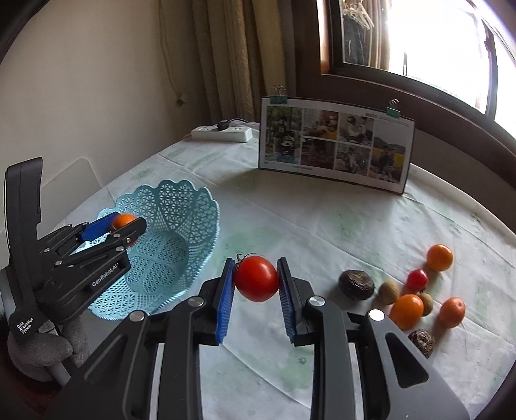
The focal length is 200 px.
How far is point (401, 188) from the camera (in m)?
0.300
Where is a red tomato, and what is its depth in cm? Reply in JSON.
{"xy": [255, 277], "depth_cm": 10.3}
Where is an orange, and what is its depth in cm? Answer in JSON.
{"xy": [405, 314], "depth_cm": 13.4}
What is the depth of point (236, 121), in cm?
57.0
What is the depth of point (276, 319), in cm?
18.0
